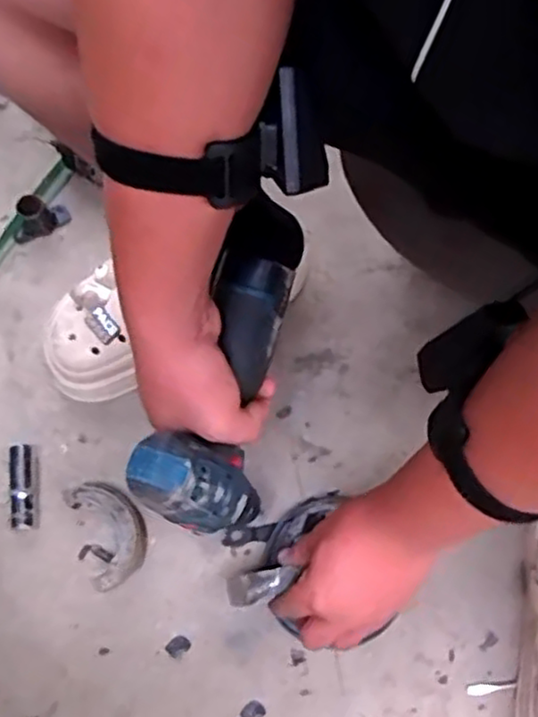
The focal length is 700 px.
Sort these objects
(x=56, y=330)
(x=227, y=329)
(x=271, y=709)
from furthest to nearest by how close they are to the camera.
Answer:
(x=56, y=330)
(x=271, y=709)
(x=227, y=329)

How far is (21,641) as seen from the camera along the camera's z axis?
628 mm

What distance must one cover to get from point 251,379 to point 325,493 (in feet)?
0.699

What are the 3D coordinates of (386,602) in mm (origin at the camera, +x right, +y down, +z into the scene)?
(82, 170, 472)

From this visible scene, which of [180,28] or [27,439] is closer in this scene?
[180,28]

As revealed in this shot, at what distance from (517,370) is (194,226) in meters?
0.183

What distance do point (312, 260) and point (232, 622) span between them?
1.226 feet

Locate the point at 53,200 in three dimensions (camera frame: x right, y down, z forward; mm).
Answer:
(-229, -168, 801)

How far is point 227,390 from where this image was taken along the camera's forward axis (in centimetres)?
45.1

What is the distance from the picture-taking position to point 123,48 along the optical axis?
0.321 metres

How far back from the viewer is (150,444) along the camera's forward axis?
0.440 m

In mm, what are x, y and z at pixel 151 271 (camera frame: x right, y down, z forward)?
(-62, -46, 393)

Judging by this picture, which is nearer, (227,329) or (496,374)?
(496,374)

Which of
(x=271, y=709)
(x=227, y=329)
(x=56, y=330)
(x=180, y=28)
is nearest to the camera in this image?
(x=180, y=28)

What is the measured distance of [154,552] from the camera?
2.156ft

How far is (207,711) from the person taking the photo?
1.979 feet

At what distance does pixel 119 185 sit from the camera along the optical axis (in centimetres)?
36.8

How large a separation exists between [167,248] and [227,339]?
0.100 m

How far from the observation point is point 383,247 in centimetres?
75.8

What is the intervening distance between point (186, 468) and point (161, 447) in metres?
0.021

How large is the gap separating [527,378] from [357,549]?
0.205 meters

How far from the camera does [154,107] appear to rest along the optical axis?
0.333 metres
